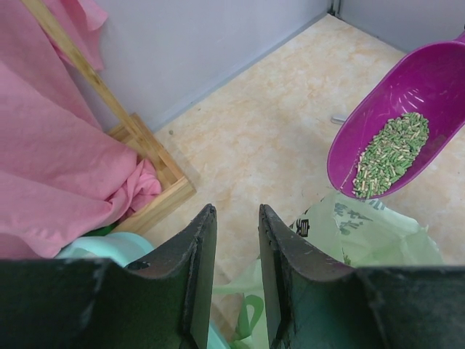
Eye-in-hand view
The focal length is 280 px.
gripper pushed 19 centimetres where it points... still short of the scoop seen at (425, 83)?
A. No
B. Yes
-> A
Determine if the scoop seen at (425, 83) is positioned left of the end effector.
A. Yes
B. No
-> B
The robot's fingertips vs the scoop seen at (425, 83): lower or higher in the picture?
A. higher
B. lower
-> B
